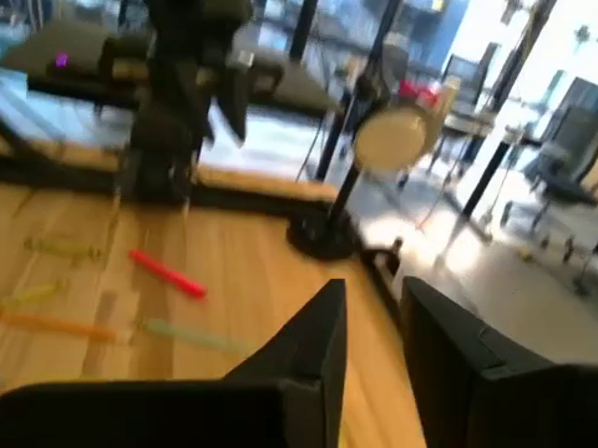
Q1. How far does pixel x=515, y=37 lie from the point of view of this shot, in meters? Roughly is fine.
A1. About 3.41 meters from the camera.

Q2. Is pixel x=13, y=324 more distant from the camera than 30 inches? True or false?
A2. False.

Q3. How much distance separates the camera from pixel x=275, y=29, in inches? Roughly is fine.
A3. The depth is 107 inches.

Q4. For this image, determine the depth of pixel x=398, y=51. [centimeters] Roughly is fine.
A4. I'd estimate 297 centimeters.

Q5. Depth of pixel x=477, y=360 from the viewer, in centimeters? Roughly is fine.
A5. 6 centimeters or so.

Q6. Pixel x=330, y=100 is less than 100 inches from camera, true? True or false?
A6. True.

